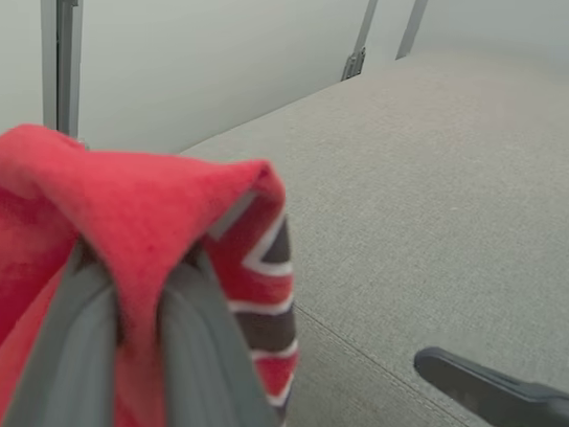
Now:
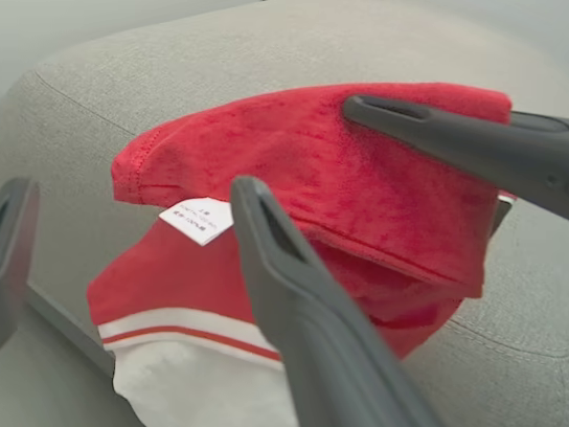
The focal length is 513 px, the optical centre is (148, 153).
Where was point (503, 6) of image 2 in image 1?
out of view
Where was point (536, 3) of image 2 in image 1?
out of view
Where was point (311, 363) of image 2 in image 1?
on the gripper
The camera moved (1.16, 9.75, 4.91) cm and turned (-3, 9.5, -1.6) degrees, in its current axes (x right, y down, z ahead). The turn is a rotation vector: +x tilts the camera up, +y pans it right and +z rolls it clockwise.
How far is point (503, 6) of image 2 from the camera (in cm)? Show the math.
In image 1: out of view, so can't triangulate
Depth by eye: about 115.3 cm
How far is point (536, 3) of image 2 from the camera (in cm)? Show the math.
In image 1: out of view, so can't triangulate
Depth by eye: about 110.8 cm
